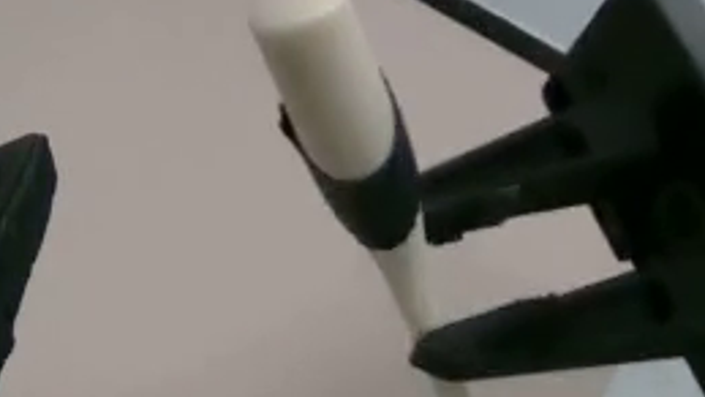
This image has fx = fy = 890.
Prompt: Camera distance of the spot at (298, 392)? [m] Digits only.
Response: 0.518

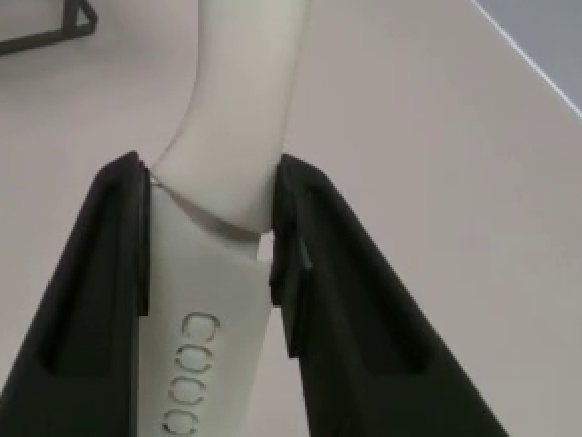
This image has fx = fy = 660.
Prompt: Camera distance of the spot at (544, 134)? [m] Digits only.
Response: 0.504

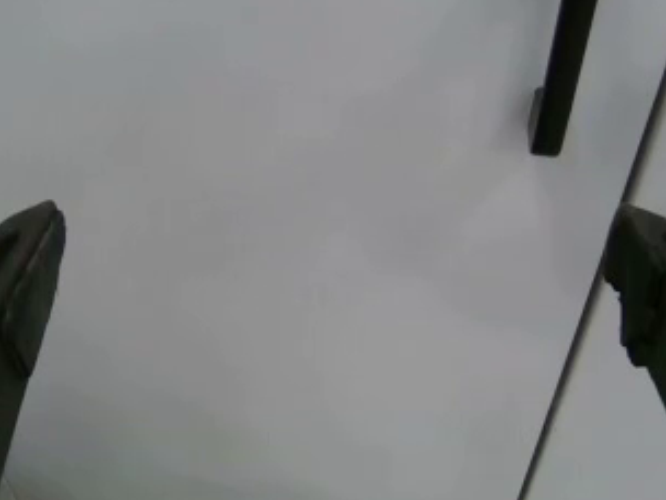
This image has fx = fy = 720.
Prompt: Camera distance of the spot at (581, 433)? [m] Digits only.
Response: 0.382

